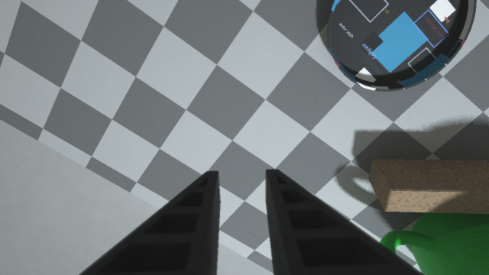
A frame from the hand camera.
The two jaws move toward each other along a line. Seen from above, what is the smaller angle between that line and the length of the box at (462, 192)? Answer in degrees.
0°.

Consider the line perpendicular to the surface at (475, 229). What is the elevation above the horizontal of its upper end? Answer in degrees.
2°.

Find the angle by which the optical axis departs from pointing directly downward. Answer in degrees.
28°.

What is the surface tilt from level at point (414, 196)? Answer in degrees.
0°.

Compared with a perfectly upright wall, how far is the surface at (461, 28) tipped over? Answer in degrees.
9°.

